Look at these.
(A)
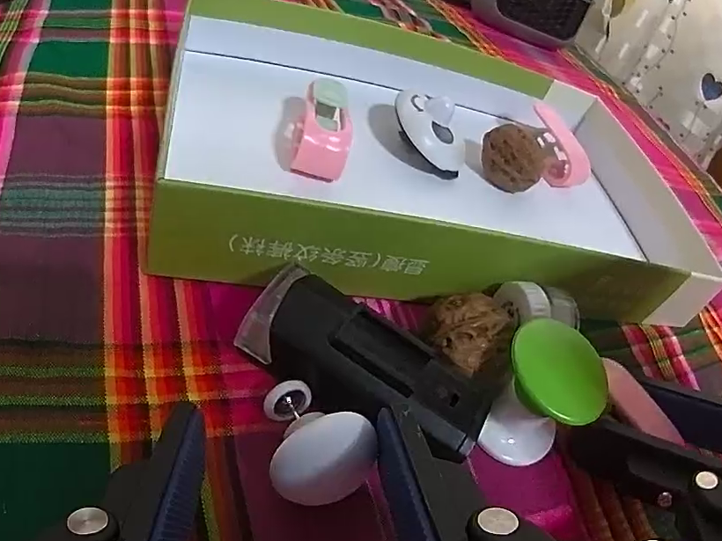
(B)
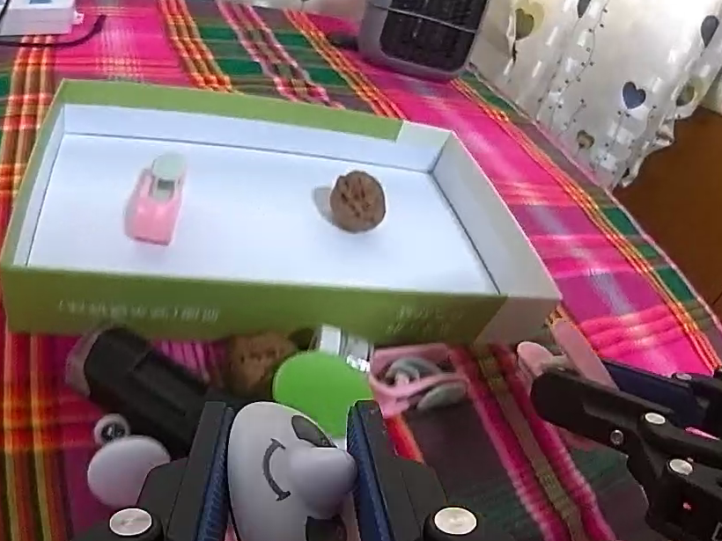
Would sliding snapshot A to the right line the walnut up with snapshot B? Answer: no
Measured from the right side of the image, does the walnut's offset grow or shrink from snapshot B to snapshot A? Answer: shrink
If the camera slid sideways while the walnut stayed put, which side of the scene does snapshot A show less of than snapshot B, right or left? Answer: right
